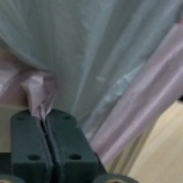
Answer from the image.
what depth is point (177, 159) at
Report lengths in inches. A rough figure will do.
17 in

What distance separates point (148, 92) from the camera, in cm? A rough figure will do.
12 cm

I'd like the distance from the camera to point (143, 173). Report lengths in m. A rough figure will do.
0.39 m

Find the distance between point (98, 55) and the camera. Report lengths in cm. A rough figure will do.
12 cm

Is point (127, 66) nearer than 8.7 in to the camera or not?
yes

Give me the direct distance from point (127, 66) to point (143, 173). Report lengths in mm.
288 mm

